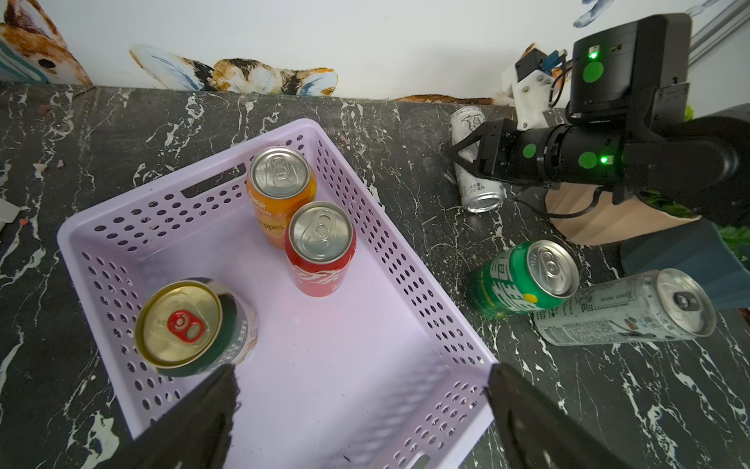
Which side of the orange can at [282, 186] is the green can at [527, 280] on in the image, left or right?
Right.
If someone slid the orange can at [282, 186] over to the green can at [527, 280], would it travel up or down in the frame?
Down.
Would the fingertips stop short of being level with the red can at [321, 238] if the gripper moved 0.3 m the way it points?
No.
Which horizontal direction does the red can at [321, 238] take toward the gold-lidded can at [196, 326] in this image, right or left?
Left.
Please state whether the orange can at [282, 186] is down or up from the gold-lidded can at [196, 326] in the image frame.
Up.
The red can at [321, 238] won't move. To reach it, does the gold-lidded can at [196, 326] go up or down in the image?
Up.
